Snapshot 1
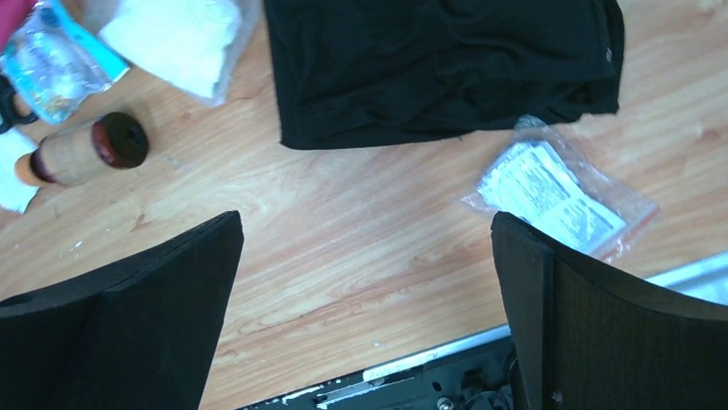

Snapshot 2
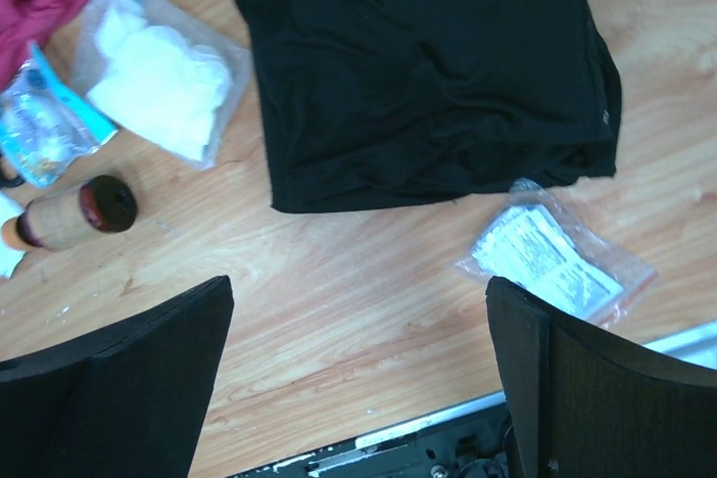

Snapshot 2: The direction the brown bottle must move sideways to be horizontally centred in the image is right.
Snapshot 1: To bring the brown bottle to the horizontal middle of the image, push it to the right.
